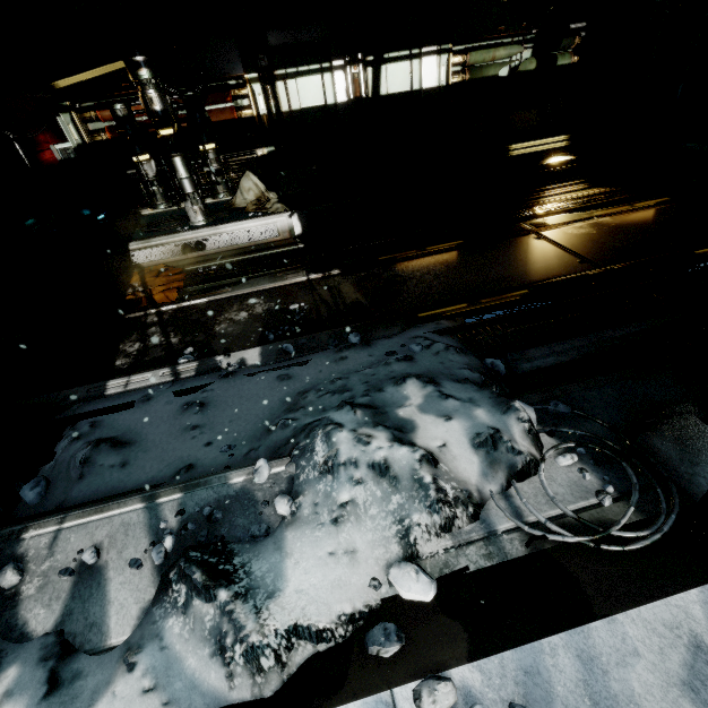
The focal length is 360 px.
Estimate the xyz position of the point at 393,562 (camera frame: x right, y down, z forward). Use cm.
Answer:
(19, 100, 173)

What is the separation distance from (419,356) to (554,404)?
128cm

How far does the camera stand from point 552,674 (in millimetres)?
1365

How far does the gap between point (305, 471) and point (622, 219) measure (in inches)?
247

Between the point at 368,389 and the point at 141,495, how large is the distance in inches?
65.0

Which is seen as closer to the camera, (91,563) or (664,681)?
(664,681)

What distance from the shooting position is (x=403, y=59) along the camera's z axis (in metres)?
7.10

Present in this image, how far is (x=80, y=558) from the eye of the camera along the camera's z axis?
196 centimetres

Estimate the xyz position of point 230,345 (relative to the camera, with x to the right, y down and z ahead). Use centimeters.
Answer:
(-143, -9, 420)

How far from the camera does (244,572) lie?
168 cm

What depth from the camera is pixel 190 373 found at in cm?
380

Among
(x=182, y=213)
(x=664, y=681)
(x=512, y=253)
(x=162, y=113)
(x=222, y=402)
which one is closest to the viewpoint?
(x=664, y=681)

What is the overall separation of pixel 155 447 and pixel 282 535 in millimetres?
1705

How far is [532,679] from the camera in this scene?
4.47 ft

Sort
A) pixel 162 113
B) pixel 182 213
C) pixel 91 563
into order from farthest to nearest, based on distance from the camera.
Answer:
1. pixel 182 213
2. pixel 162 113
3. pixel 91 563

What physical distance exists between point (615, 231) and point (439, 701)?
6141 mm

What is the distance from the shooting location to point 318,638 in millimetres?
1499

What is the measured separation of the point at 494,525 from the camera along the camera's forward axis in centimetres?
182

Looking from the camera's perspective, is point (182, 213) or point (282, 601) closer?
point (282, 601)

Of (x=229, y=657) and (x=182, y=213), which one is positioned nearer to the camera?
(x=229, y=657)

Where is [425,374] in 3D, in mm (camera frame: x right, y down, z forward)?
(591, 176, 2960)

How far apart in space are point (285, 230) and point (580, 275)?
4704 millimetres

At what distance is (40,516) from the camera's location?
101 inches
